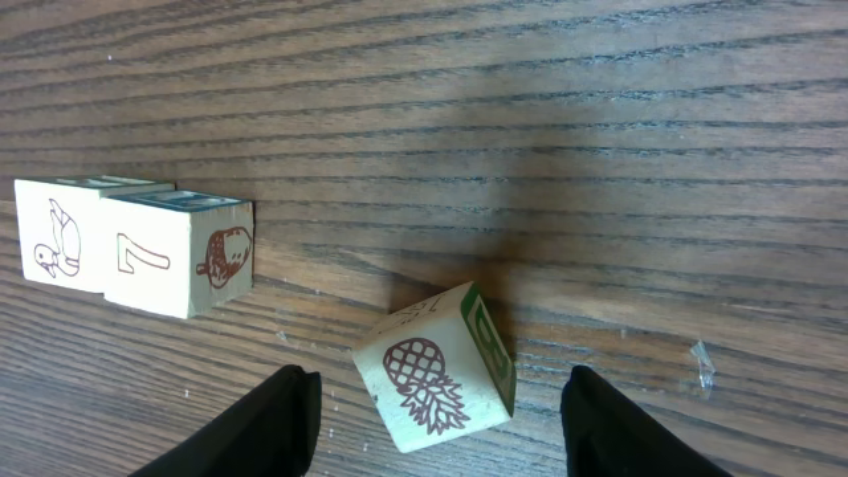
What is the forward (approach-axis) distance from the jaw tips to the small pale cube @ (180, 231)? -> Projected onto the approach axis, the distance from the fingertips to the small pale cube @ (180, 231) comes to 3.1cm.
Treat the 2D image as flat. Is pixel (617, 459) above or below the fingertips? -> In the 2D image, pixel (617, 459) is below the fingertips.
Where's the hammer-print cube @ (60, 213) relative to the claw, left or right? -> The hammer-print cube @ (60, 213) lies to the gripper's left.
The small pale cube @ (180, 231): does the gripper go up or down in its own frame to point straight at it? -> For pointing at the small pale cube @ (180, 231), the required vertical shift in the end effector's frame is up.
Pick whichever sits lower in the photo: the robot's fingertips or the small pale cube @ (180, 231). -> The robot's fingertips are lower in the photo.
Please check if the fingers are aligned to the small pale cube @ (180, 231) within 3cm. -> No
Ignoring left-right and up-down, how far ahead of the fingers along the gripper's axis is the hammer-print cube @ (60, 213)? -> Along the gripper's pointing direction, the hammer-print cube @ (60, 213) lies ahead of the fingertips by 4.0cm.
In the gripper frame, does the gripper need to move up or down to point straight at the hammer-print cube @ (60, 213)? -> To aim directly at the hammer-print cube @ (60, 213), the end effector must shift, in its own frame, up.
